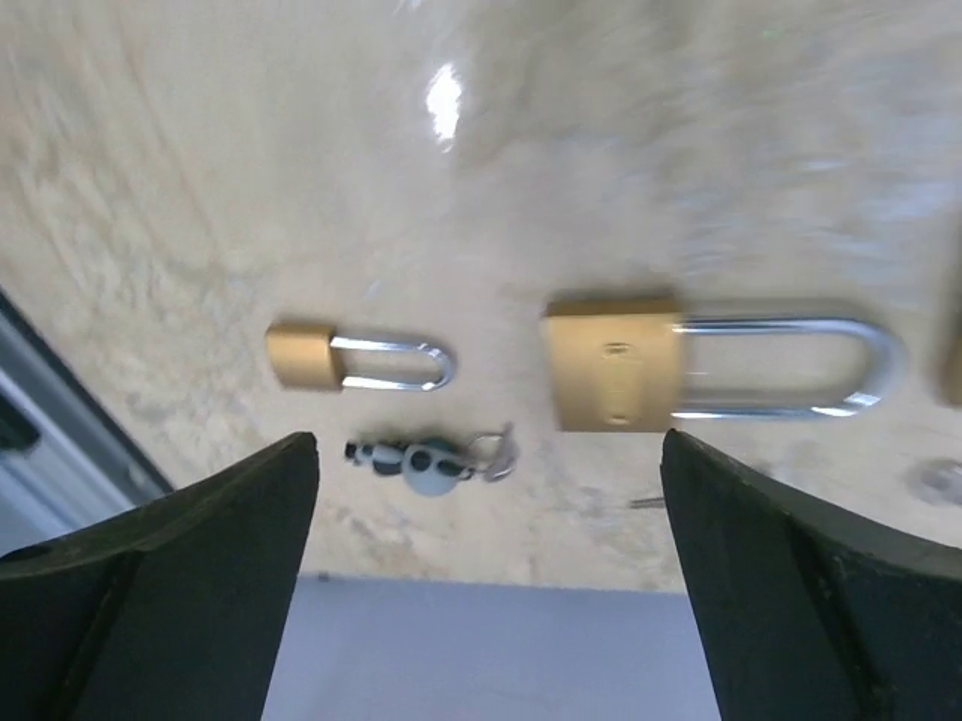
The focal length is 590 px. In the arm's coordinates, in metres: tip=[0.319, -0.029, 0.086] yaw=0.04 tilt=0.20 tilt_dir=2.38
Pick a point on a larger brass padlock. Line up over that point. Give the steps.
Larger brass padlock: pixel (617, 365)
Where the gripper would land: (520, 274)
Error right in the image ≈ 0.037 m
Error up in the image ≈ -0.025 m
Image right, in the arm's axes = (cos(yaw), sin(yaw)) = (cos(0.04), sin(0.04)) = (0.999, 0.040)
Image up, in the arm's axes = (-sin(yaw), cos(yaw)) = (-0.040, 0.999)
Move = error right × image right + error up × image up = 0.037 × (0.999, 0.040) + (-0.025) × (-0.040, 0.999) = (0.038, -0.023) m
Goal = tip + move = (0.319, -0.029) + (0.038, -0.023) = (0.357, -0.052) m
Distance to move = √(0.038² + (-0.023)²) = 0.044 m
Lined up before the move (within 0.02 m)? 0.044 ≥ 0.02, so no
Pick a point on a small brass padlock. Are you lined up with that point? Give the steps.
Small brass padlock: pixel (299, 356)
Where the gripper would land: (520, 274)
Error right in the image ≈ -0.089 m
Error up in the image ≈ -0.044 m
Image right, in the arm's axes = (cos(yaw), sin(yaw)) = (cos(0.04), sin(0.04)) = (0.999, 0.040)
Image up, in the arm's axes = (-sin(yaw), cos(yaw)) = (-0.040, 0.999)
Move = error right × image right + error up × image up = -0.089 × (0.999, 0.040) + (-0.044) × (-0.040, 0.999) = (-0.087, -0.048) m
Goal = tip + move = (0.319, -0.029) + (-0.087, -0.048) = (0.232, -0.077) m
Distance to move = √((-0.087)² + (-0.048)²) = 0.099 m
Lined up (within 0.02 m)? 0.099 ≥ 0.02, so no
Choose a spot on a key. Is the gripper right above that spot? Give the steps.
Key: pixel (498, 455)
Where the gripper would land: (520, 274)
Error right in the image ≈ -0.007 m
Error up in the image ≈ -0.099 m
Image right, in the arm's axes = (cos(yaw), sin(yaw)) = (cos(0.04), sin(0.04)) = (0.999, 0.040)
Image up, in the arm's axes = (-sin(yaw), cos(yaw)) = (-0.040, 0.999)
Move = error right × image right + error up × image up = -0.007 × (0.999, 0.040) + (-0.099) × (-0.040, 0.999) = (-0.003, -0.099) m
Goal = tip + move = (0.319, -0.029) + (-0.003, -0.099) = (0.316, -0.128) m
Distance to move = √((-0.003)² + (-0.099)²) = 0.099 m
Lined up (within 0.02 m)? 0.099 ≥ 0.02, so no
